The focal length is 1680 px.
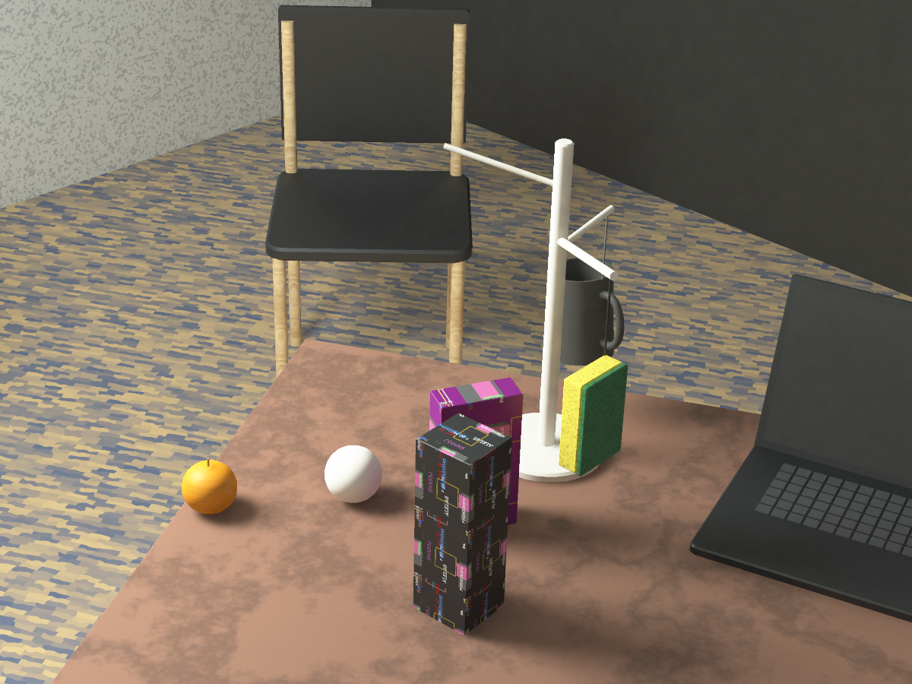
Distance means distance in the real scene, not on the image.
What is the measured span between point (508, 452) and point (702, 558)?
12.51 inches

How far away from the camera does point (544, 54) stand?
5010 millimetres

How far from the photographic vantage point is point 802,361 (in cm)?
202.1

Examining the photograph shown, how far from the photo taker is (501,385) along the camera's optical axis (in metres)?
1.85

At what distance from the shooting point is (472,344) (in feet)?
13.50

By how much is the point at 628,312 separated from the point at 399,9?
104.8cm

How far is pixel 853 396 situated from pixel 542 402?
371 millimetres

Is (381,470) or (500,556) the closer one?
(500,556)

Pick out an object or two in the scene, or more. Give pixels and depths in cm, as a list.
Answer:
- box (460, 522): 168.5 cm
- sponge (593, 414): 178.6 cm

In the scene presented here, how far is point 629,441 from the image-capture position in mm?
2081

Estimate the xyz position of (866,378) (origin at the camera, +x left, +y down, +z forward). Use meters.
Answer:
(-0.487, 0.044, 1.991)

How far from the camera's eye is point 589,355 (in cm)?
204.6

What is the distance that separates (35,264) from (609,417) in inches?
114.95

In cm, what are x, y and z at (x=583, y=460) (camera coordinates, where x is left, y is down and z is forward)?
(-13.7, 12.8, 180.5)

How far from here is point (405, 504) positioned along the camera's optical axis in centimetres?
195.3

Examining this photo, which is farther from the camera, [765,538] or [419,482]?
[765,538]

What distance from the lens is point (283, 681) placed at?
5.522 ft

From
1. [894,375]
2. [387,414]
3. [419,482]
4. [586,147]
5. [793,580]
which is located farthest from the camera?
[586,147]
